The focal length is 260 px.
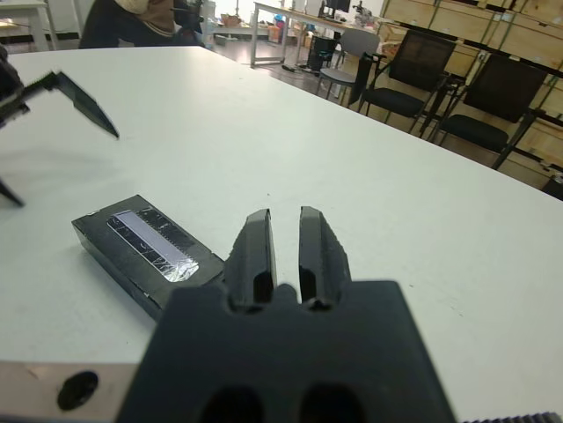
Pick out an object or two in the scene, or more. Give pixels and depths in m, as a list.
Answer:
- table stand dark chairs [413,76]: 2.777 m

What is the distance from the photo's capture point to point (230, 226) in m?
0.270

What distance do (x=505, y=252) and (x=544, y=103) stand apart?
3161 millimetres

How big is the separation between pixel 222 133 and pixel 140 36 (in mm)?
2856

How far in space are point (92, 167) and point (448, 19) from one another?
4072 mm

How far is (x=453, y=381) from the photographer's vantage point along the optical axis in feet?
0.635

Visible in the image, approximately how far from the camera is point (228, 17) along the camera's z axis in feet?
12.908

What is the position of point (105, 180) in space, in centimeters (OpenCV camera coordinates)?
(-20.5, -5.1, 28.7)

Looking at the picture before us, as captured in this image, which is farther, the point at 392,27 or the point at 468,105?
the point at 392,27

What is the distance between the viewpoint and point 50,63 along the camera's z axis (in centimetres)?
52.4

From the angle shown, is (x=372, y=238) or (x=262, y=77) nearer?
(x=372, y=238)

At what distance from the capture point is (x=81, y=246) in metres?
0.220

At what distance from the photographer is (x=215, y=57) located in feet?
2.579

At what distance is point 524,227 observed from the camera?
0.381m

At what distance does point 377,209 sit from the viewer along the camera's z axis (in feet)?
1.127

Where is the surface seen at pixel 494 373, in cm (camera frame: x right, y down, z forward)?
(16.3, 11.7, 20.4)

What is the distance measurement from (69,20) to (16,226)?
14.242 ft

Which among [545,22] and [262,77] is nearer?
[262,77]
